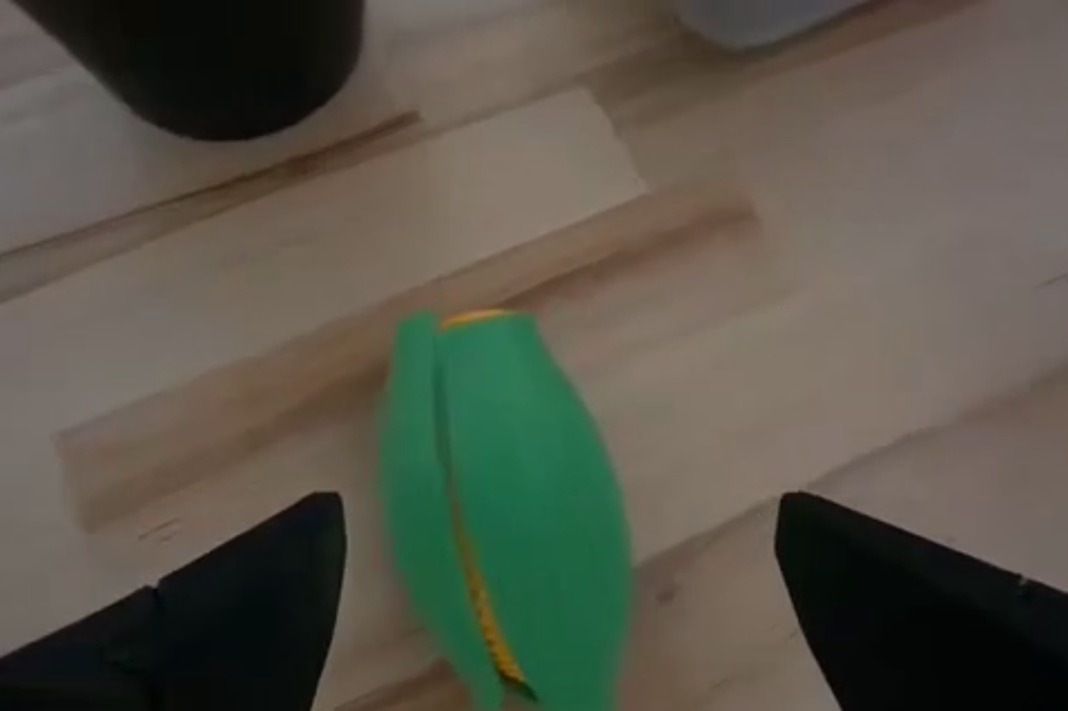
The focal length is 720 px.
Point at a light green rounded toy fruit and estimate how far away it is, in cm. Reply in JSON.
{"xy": [507, 527], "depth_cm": 14.2}
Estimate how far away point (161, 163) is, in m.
0.206
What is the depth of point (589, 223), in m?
0.206
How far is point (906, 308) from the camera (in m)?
0.203
